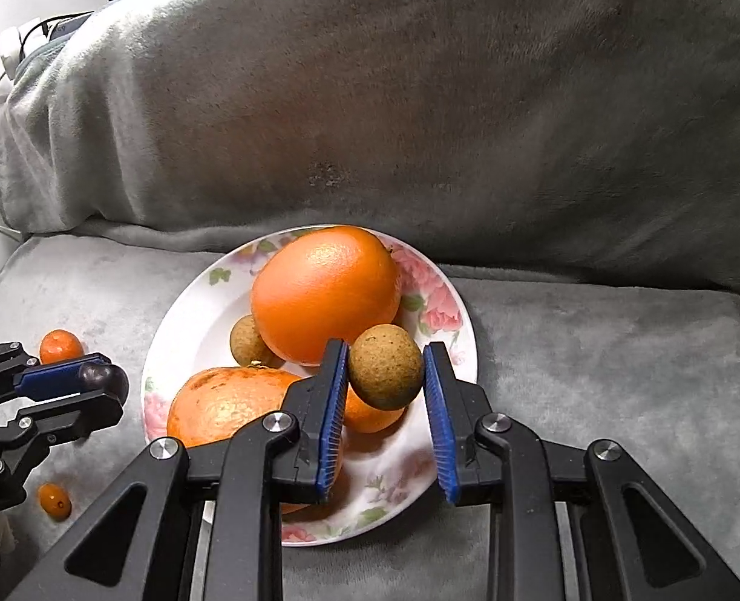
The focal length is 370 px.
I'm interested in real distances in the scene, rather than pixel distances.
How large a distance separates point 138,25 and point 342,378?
0.715 feet

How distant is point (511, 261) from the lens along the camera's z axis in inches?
8.35

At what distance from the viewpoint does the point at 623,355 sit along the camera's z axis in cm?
16.6

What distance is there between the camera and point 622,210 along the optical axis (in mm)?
156

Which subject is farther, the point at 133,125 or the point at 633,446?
the point at 133,125

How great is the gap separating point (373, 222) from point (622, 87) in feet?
0.53

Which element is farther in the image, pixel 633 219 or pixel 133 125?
pixel 133 125

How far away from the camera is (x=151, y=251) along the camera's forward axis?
0.971 ft

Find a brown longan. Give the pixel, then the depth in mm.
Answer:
[384,367], 110 mm

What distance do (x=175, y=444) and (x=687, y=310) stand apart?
0.839 ft

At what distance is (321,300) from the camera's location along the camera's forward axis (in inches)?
6.17

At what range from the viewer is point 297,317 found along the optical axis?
6.28 inches

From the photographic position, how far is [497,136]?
15.2 centimetres

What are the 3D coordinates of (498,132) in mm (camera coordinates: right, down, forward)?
(59, -75, 150)

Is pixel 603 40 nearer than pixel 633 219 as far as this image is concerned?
Yes

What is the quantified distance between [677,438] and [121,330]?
369mm

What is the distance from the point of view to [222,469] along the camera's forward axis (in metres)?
0.07

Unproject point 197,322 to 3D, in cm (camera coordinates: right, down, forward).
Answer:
(-10.5, 1.6, 21.1)
